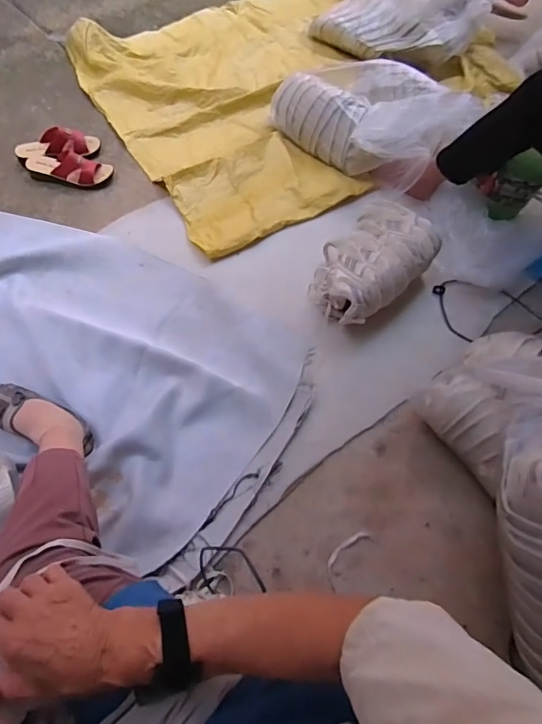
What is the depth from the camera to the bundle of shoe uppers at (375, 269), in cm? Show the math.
Opposite edges: (321, 312), (424, 217)
Actual span across the line of sight ≈ 32.8 cm
Span in the image = √((424 − 321)² + (312 − 217)²) = 140 px
Focal length ≈ 470 px
Depth = focal length × actual span / span in the image = 470 × 32.8 / 140 = 110.1 cm
